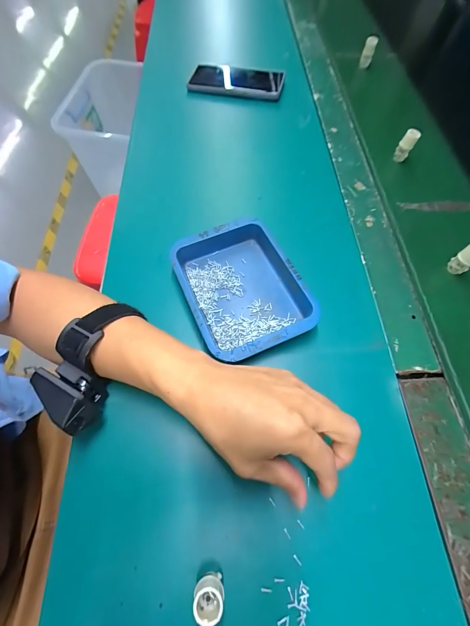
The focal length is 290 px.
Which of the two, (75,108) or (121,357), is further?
(75,108)

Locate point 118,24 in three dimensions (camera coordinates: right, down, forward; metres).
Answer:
(-0.723, -1.791, 1.811)

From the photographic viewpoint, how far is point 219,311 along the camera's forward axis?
31.8 centimetres

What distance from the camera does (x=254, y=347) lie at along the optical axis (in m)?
0.277

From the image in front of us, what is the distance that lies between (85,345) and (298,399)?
17.2 cm

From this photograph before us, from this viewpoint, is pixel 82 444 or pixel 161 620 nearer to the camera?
pixel 161 620

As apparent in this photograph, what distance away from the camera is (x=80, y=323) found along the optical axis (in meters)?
0.246

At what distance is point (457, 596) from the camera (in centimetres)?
21.5

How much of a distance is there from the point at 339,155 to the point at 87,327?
1.375ft

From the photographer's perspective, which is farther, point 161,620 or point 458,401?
point 458,401

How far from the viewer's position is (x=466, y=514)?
0.785ft

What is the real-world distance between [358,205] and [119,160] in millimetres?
916

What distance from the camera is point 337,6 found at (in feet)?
2.534

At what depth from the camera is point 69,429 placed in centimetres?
23.1

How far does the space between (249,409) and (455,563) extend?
207 mm

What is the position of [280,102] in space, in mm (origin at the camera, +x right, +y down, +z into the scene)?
(78, -360, 500)

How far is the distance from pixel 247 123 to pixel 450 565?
0.641 metres

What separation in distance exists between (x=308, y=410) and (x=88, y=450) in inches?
7.92

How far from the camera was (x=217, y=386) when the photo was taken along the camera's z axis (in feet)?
0.683

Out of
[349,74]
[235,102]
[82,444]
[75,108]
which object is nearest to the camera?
[82,444]

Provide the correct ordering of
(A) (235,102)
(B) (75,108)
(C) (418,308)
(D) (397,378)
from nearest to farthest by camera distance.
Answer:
1. (D) (397,378)
2. (C) (418,308)
3. (A) (235,102)
4. (B) (75,108)

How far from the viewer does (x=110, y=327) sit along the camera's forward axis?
247 millimetres

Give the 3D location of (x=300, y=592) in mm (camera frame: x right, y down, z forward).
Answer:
(49, 208, 218)
